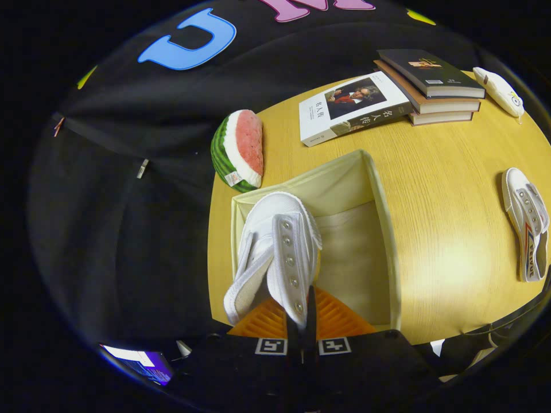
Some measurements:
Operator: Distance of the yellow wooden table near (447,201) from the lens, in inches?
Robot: 9.0in
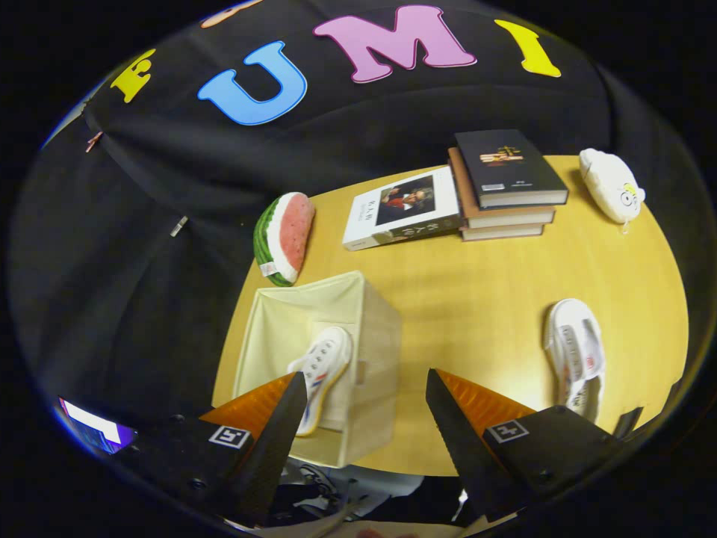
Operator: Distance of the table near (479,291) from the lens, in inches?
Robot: 15.2in
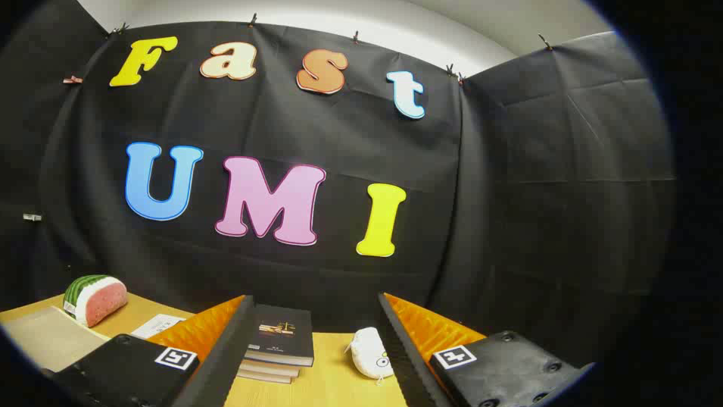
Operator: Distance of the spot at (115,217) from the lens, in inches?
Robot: 23.6in
